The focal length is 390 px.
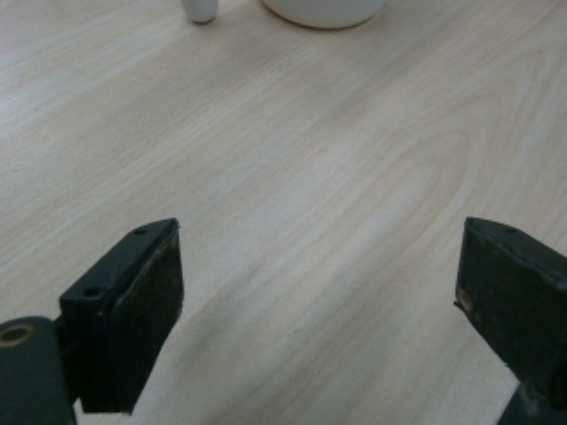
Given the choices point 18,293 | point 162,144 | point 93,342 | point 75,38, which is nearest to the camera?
point 93,342

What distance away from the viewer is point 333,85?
0.567 feet

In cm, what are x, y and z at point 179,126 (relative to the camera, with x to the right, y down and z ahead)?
(-4.2, -3.5, 15.8)

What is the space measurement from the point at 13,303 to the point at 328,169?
0.115 metres

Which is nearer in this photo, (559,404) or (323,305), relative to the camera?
(559,404)

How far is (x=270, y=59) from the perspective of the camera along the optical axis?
0.180 metres

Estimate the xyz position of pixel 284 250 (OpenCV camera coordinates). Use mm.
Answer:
(0, 13, 132)

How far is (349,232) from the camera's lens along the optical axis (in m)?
0.136

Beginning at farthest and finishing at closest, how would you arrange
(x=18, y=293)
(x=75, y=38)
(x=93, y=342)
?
1. (x=75, y=38)
2. (x=18, y=293)
3. (x=93, y=342)

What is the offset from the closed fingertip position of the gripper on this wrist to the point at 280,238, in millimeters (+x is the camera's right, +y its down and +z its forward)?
(-13, 1, 21)

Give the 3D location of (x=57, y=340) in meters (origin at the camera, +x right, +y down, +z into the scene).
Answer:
(-0.036, 0.020, 0.061)

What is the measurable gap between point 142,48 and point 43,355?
0.527 ft

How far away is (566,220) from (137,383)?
0.154m

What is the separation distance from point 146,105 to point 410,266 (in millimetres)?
124

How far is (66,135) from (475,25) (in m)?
0.205

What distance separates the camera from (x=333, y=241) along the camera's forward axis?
0.440ft

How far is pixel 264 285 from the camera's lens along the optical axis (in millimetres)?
125

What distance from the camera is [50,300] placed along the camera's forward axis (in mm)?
120

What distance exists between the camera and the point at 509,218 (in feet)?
0.465

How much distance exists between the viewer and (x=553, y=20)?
205 mm

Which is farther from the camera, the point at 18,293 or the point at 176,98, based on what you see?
the point at 176,98

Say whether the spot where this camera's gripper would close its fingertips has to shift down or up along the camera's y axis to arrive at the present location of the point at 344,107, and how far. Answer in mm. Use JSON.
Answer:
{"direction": "up", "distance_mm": 53}

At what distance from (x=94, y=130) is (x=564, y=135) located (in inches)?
7.79

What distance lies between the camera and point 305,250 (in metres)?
0.132

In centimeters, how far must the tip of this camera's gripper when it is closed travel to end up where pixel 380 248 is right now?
3.0

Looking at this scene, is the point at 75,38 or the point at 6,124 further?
the point at 75,38

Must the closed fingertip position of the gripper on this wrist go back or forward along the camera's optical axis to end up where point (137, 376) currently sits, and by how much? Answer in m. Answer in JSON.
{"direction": "back", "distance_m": 0.041}
